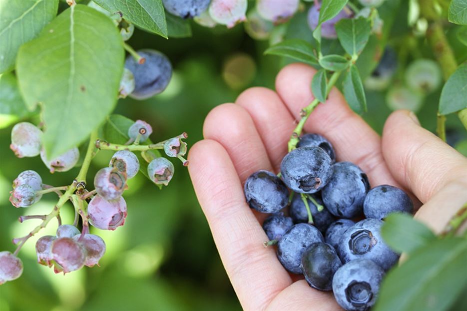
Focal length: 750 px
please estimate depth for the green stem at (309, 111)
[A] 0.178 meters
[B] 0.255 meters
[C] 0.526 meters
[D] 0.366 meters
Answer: B
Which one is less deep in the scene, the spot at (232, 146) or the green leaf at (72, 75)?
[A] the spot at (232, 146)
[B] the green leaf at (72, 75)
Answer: B
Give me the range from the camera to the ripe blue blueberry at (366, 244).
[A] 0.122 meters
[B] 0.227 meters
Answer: B
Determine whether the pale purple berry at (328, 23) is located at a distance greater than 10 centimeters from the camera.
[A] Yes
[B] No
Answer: A
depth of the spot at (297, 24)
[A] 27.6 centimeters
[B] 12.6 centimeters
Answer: A
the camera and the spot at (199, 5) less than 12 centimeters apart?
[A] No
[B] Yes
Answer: A
